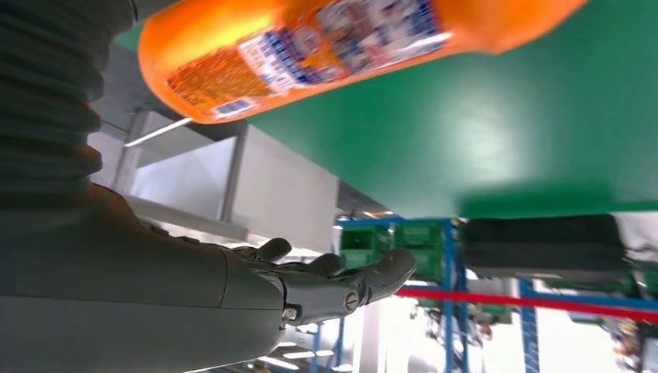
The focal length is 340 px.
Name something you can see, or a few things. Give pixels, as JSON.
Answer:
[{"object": "bottle", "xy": [341, 46]}]

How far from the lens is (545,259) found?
20.89 inches
